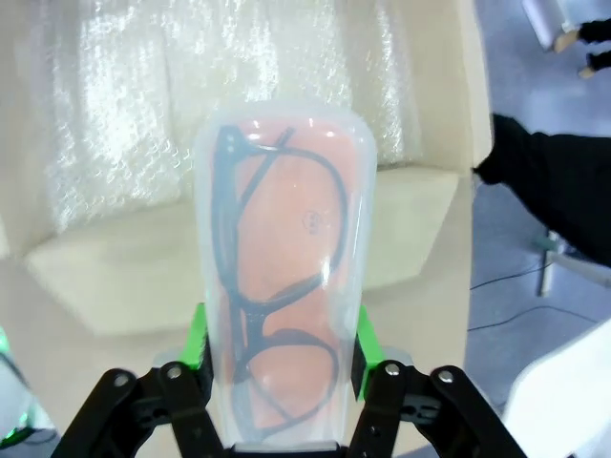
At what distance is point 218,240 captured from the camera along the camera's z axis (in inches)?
4.29

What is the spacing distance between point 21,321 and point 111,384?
0.35 m

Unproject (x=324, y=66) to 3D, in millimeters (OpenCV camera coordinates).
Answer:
(16, -152, 284)

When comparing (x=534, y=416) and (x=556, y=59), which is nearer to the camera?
(x=534, y=416)

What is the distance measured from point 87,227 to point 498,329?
1.91 meters

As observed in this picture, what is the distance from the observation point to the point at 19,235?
0.20 metres

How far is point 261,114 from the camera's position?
4.04 inches

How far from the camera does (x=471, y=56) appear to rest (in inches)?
8.90

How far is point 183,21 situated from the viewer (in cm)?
25.6

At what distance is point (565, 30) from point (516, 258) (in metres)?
1.22

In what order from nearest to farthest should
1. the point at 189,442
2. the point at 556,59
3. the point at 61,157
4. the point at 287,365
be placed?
the point at 189,442 → the point at 287,365 → the point at 61,157 → the point at 556,59

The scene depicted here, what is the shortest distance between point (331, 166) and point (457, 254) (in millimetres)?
331

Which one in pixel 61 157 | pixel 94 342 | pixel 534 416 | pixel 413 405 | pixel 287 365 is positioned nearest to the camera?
pixel 413 405

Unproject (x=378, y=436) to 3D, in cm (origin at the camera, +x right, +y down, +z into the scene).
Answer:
(1.9, 5.2, 7.7)

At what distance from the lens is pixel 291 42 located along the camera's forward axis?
27.5 centimetres

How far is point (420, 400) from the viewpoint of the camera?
94mm

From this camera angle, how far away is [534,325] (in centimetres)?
168.5

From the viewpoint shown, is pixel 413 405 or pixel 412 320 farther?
pixel 412 320

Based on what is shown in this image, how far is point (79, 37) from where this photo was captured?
0.783 ft

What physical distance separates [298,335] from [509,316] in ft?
6.24

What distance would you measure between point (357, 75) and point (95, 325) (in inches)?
13.44

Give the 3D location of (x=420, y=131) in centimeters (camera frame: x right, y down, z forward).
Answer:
(10.4, -9.5, 29.2)

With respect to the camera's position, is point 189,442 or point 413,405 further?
point 413,405
